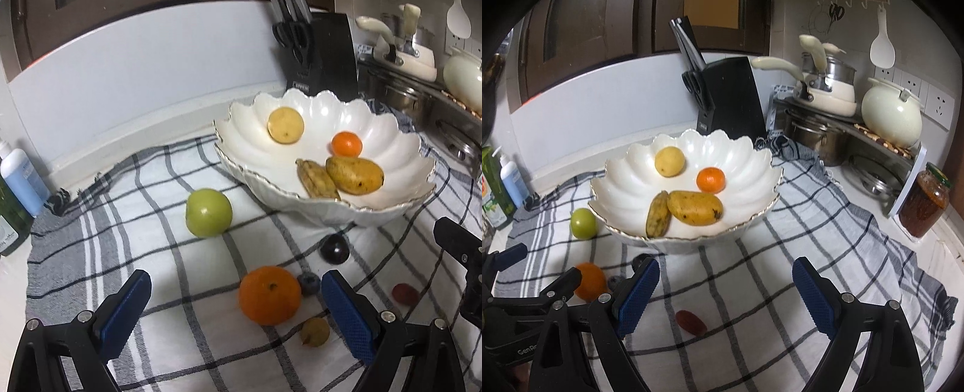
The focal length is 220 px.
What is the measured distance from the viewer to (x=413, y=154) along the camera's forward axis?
22.5 centimetres

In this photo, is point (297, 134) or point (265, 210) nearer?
point (265, 210)

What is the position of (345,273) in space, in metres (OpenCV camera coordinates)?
(0.099, 0.071, 0.175)

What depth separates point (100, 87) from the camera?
27.1cm

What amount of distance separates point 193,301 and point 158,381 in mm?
81

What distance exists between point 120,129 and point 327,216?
1.190ft

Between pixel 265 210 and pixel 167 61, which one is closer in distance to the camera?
pixel 265 210

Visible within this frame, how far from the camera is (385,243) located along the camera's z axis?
0.631 feet

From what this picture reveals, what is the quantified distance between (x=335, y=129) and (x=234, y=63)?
0.226 m

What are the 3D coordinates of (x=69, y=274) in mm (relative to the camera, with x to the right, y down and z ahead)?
(-208, 91, 187)

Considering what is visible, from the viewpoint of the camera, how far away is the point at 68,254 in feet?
0.681

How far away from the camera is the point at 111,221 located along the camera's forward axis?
0.805ft

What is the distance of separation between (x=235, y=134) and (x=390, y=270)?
0.252m

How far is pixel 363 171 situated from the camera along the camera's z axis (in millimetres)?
214

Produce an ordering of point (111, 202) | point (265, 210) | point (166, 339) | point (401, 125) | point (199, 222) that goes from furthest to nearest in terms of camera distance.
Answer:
point (401, 125), point (111, 202), point (265, 210), point (199, 222), point (166, 339)

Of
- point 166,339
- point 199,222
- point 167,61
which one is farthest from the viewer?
point 167,61

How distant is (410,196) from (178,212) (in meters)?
0.267

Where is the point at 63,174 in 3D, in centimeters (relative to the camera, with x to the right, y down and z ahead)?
(-33.2, -4.8, 30.0)

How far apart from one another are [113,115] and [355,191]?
0.391 metres

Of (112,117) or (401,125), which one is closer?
(112,117)

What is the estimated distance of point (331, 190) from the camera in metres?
0.207

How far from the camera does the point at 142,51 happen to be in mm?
272

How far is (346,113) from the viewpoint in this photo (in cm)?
32.3
